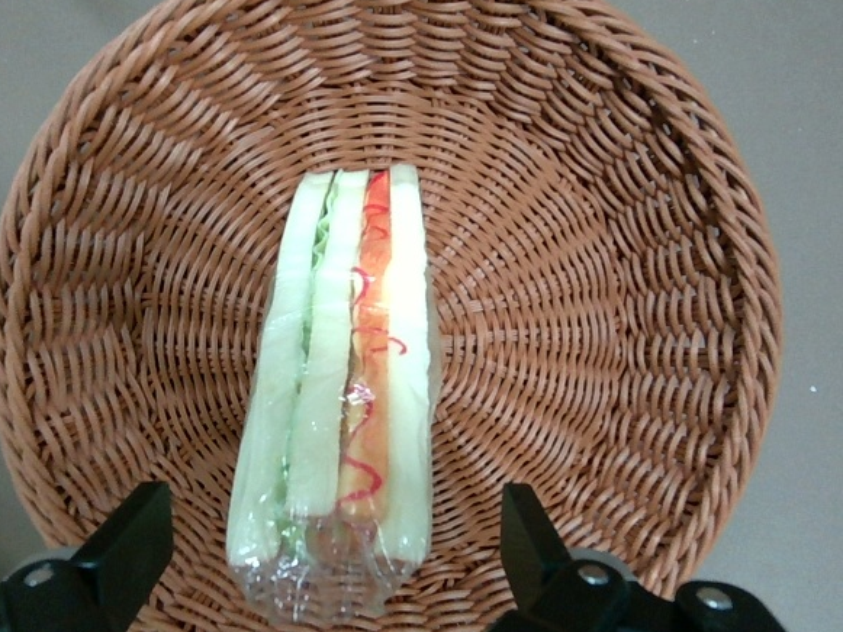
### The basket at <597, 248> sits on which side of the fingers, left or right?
right

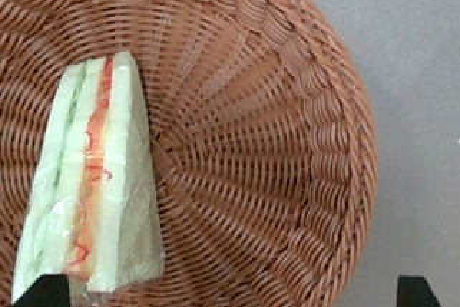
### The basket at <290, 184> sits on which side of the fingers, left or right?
right

